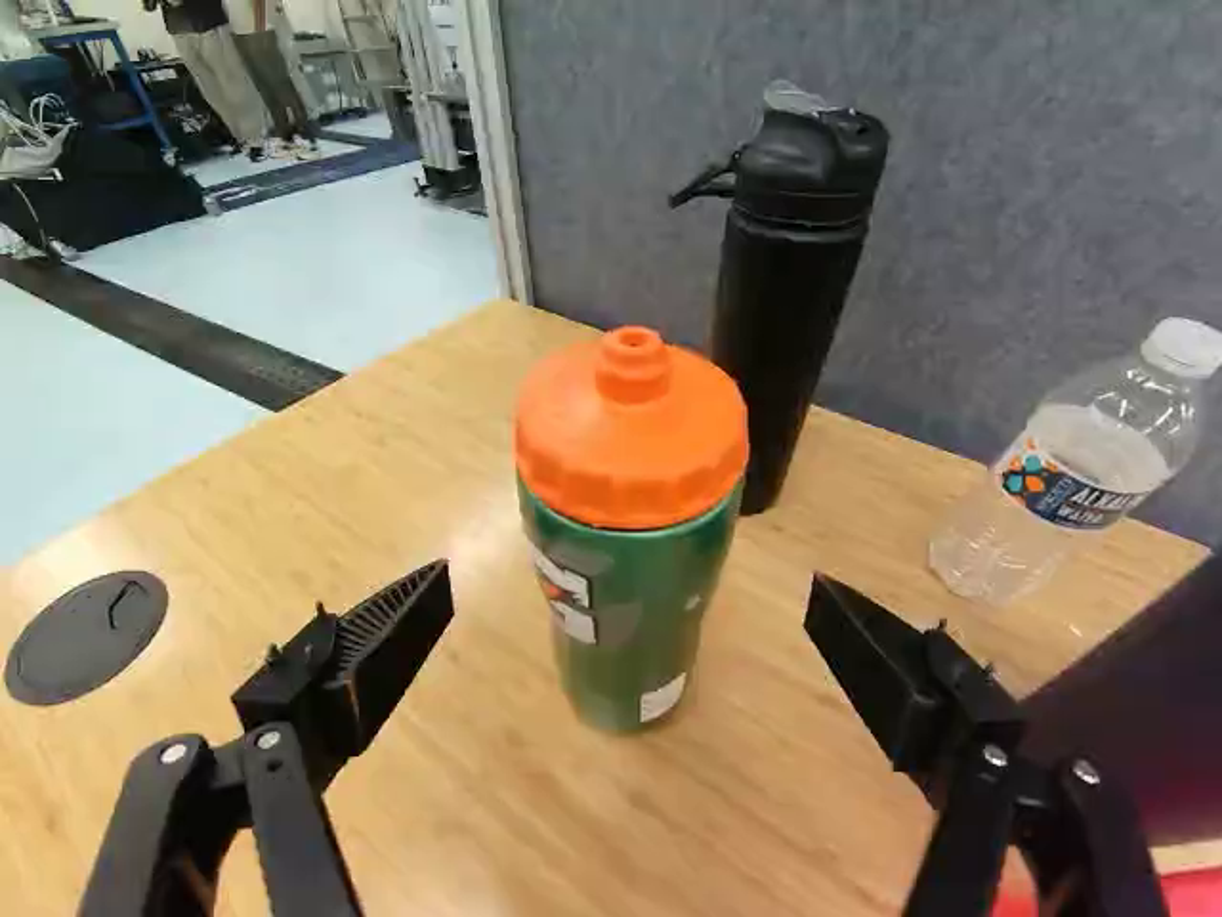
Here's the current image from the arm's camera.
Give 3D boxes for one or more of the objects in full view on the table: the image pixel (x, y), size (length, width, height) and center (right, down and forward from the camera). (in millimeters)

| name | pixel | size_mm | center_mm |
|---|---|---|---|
| green orange sports bottle | [631, 446] | [60, 56, 217] | [6, 58, 185] |

